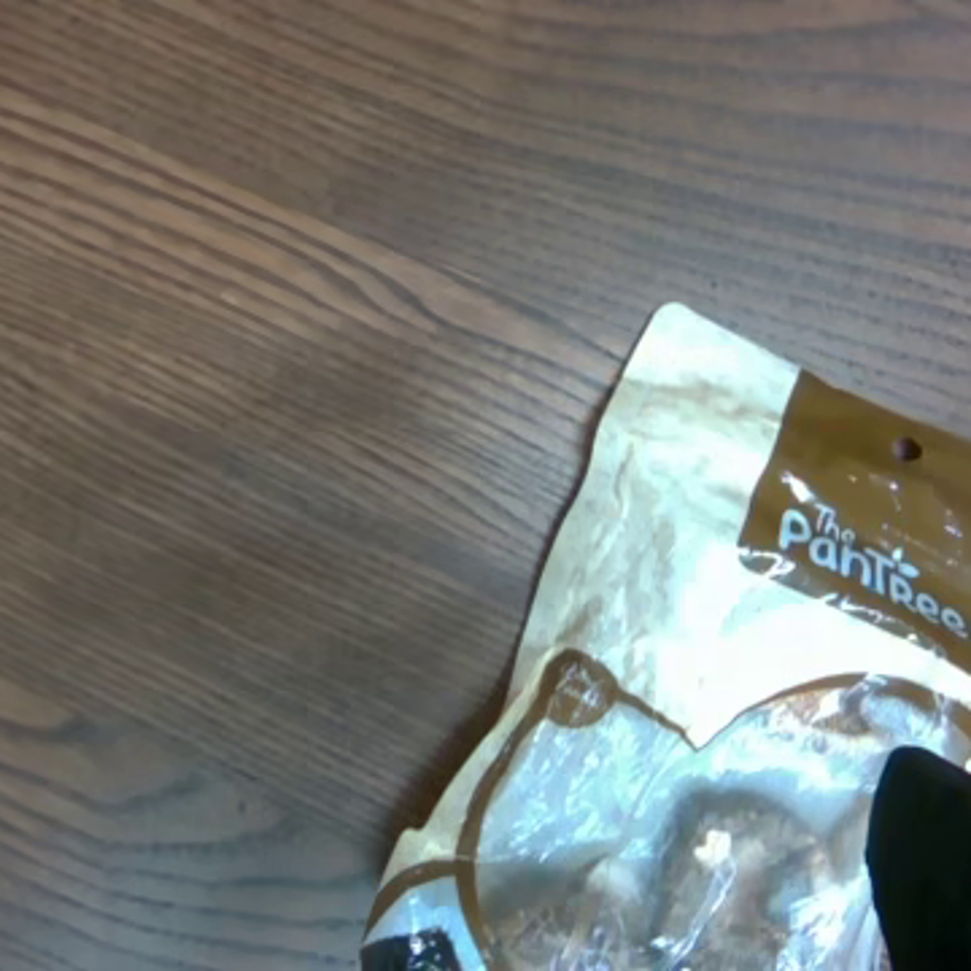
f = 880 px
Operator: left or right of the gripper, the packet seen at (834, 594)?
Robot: right
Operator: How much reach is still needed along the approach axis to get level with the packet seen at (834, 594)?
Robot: 0.11 m
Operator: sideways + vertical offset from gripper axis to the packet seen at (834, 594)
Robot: 0.11 m right and 0.05 m down
